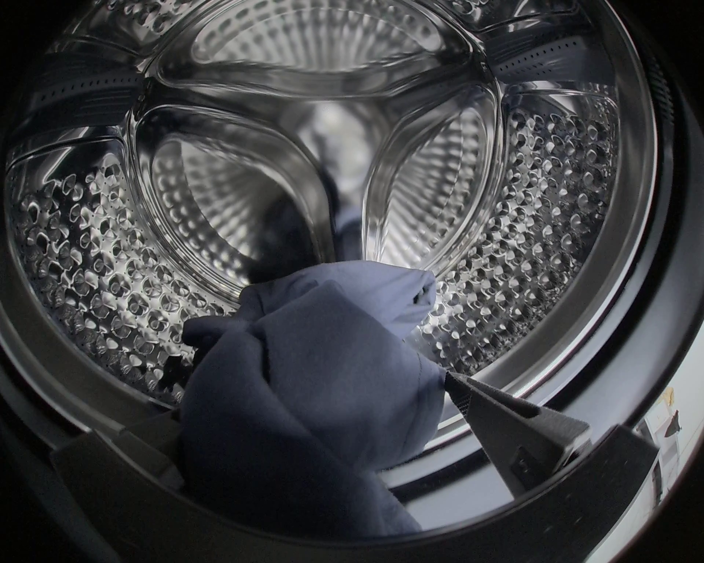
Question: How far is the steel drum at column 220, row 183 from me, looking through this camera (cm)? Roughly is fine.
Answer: Around 17 cm.

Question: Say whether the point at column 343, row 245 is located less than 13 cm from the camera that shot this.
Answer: No.

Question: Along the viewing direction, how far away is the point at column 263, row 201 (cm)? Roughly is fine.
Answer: It's 19 cm away.

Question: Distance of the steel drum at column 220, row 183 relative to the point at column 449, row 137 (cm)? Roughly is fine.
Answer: Approximately 29 cm.

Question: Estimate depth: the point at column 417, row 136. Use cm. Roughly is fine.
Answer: Its depth is about 18 cm.

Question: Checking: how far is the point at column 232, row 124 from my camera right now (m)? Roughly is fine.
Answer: Somewhere near 0.14 m.

